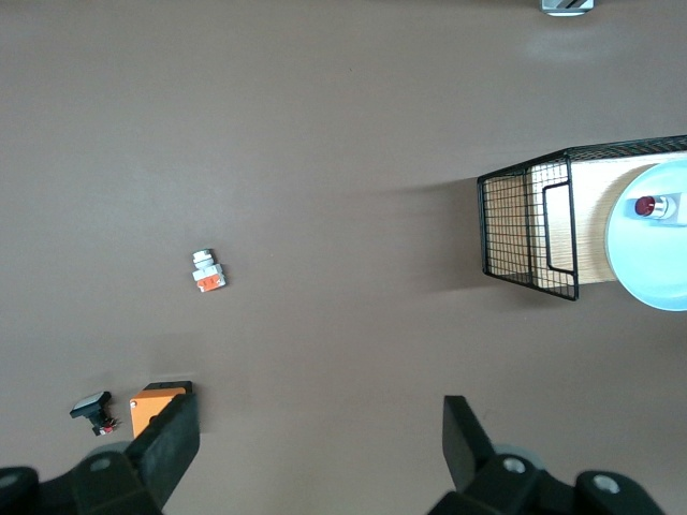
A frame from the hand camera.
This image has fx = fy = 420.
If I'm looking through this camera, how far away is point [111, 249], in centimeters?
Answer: 65.1cm.
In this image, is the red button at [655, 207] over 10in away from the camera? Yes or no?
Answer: Yes.
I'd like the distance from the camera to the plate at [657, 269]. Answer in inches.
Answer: 20.3in.
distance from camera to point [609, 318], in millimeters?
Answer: 690mm.
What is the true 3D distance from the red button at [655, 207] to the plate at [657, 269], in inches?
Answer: 3.4in.
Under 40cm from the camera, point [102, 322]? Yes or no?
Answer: No.
